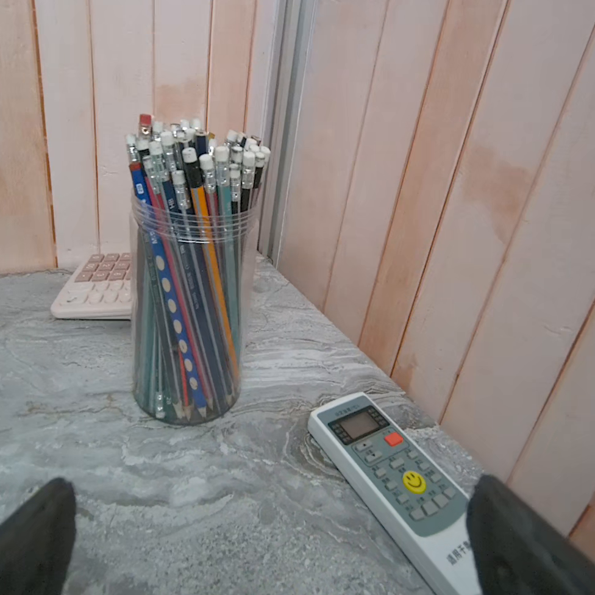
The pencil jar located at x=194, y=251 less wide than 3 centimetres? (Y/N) N
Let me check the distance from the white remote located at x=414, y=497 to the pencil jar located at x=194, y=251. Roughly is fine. approx. 19 centimetres
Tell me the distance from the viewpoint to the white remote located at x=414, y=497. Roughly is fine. approx. 25 centimetres
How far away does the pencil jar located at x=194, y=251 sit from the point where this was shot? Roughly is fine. approx. 24 centimetres
